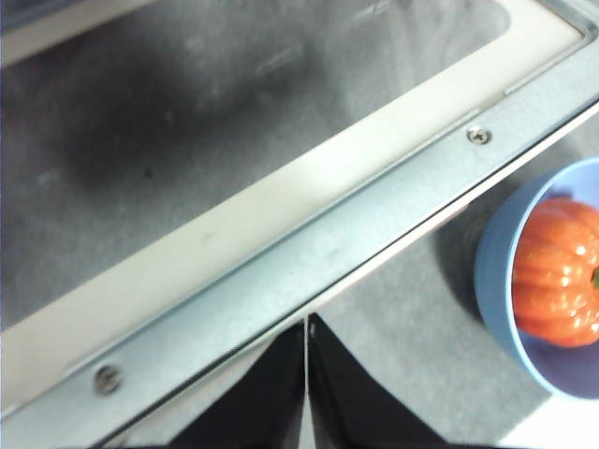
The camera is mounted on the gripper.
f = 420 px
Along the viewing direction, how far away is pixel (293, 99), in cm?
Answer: roughly 23.5 cm
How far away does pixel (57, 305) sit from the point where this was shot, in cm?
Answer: roughly 19.1 cm
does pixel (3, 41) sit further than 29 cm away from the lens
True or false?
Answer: false
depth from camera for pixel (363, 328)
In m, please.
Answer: roughly 0.252 m
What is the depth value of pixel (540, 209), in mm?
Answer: roughly 244 mm
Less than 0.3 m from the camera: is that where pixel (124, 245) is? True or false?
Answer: true
